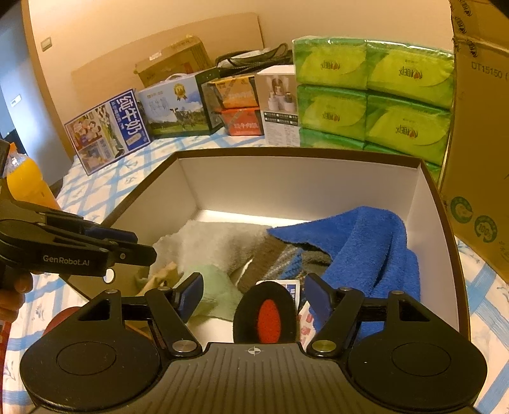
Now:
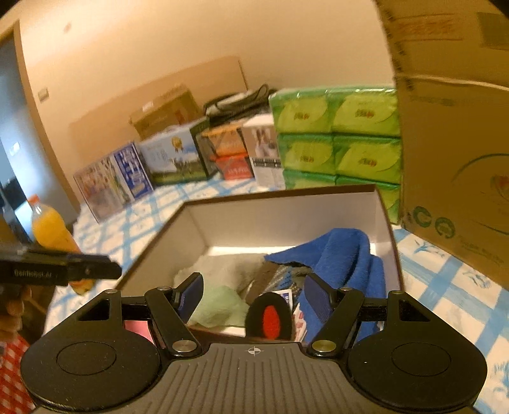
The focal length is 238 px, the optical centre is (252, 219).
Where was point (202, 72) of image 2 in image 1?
[218, 26]
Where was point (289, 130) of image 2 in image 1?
[314, 80]
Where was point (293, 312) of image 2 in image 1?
[298, 311]
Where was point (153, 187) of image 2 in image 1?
[150, 138]
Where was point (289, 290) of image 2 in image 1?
[297, 282]
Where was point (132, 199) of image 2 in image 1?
[126, 150]
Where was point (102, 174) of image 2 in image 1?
[95, 122]
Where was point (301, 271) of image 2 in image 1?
[315, 257]
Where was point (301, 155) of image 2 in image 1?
[324, 112]
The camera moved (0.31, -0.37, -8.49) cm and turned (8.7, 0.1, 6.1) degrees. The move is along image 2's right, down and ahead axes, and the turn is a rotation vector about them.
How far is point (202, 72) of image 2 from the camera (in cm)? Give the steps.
Match in image 1: (218, 26)
Lens distortion: too large to triangulate
Estimated depth ≈ 137.4 cm
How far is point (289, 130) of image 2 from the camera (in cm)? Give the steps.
Match in image 1: (314, 80)
Lens distortion: too large to triangulate
Estimated depth ≈ 43.5 cm
